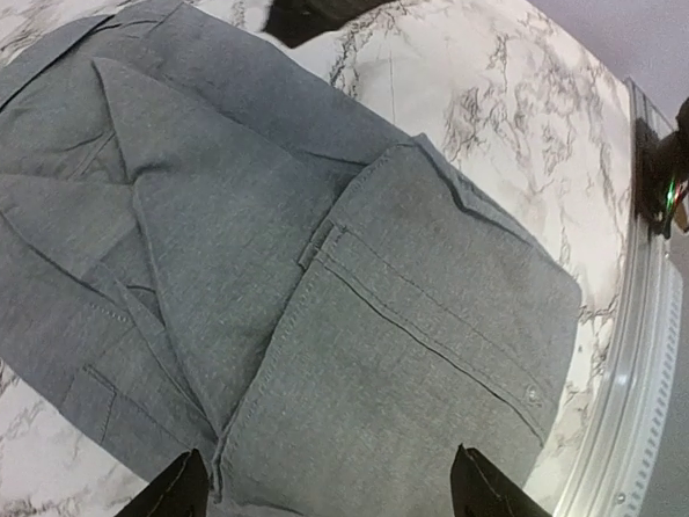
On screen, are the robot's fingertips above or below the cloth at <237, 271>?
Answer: below
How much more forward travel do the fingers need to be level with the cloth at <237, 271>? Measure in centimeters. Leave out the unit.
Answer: 11.0
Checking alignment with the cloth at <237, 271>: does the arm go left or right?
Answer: left
